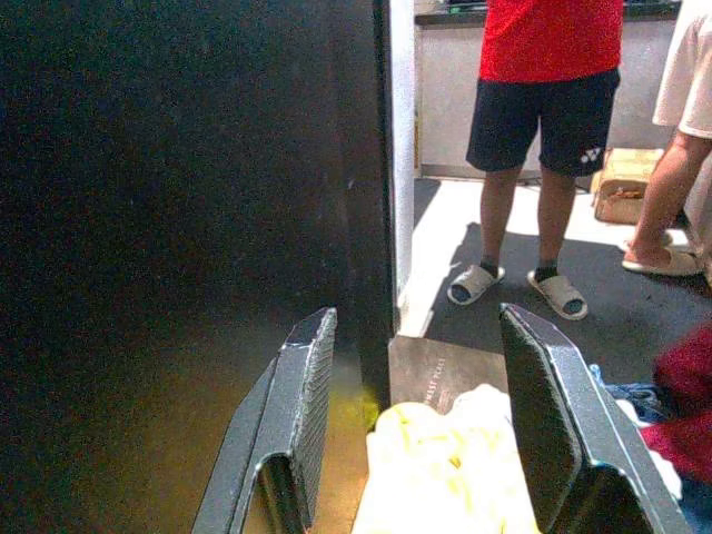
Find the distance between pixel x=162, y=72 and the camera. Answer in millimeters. 163 millimeters.
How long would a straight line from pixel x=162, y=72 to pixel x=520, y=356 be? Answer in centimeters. 15.3 centimeters.
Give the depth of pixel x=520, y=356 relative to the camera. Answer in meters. 0.096 meters.
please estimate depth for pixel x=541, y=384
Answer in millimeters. 82 millimeters.
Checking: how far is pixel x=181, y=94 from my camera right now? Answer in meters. 0.173 meters.
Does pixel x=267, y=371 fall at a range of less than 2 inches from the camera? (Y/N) N.
